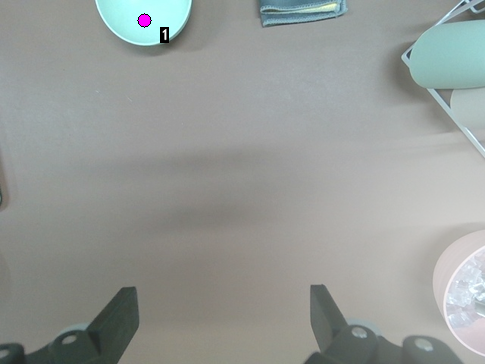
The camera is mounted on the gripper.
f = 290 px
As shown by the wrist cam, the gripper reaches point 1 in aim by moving up.
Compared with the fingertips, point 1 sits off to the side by 13.8 cm left.
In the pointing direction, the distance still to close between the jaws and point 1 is 31.3 cm.
